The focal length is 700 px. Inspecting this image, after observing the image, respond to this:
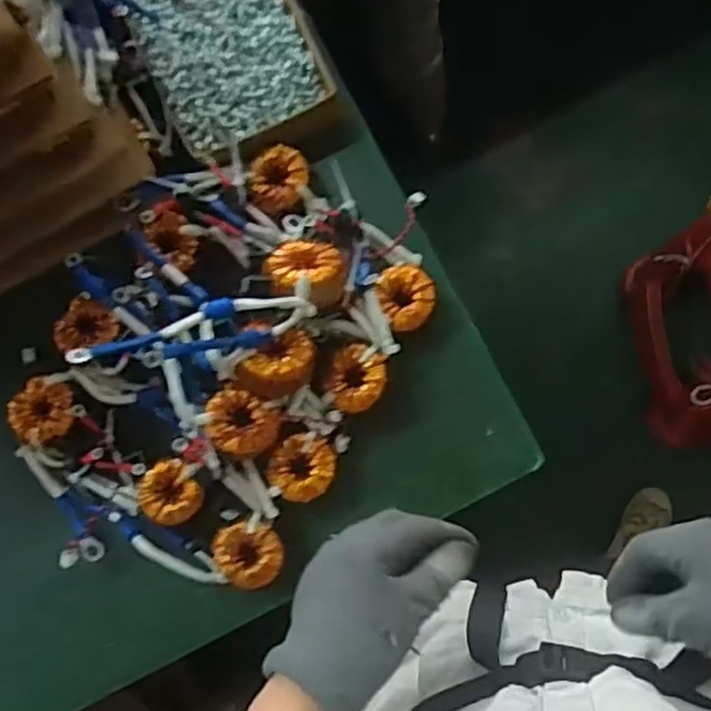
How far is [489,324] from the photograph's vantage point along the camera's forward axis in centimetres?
141.7

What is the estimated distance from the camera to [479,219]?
142.8 cm

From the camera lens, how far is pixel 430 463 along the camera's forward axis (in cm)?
61.5

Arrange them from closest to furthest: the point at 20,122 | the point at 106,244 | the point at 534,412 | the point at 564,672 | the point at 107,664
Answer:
the point at 564,672
the point at 20,122
the point at 107,664
the point at 106,244
the point at 534,412

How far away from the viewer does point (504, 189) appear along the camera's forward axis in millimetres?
1407

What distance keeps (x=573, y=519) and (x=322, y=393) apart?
889mm

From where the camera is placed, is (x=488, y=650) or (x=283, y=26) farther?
(x=283, y=26)

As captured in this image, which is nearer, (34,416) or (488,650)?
(488,650)

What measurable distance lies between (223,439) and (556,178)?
3.386 ft

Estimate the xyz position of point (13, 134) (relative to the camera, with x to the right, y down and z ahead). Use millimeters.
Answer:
(-237, -154, 551)

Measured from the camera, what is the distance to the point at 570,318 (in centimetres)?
136.3

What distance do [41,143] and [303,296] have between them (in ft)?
0.727

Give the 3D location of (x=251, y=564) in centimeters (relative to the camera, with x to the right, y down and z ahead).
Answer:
(-8.4, 17.6, 59.2)

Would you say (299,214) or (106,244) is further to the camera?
(106,244)

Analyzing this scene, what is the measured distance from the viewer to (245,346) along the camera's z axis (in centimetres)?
56.1

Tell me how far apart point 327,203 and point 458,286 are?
818 mm

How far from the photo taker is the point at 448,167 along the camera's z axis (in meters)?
1.427

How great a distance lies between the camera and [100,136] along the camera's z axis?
0.602 m

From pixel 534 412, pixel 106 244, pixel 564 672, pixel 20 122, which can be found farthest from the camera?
pixel 534 412

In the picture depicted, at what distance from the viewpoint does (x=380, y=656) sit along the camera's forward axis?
350 millimetres

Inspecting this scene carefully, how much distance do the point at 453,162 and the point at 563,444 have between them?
0.607 m

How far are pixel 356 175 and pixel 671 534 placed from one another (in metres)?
0.457

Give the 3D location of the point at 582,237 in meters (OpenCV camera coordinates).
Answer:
(0.454, -0.232, 1.362)
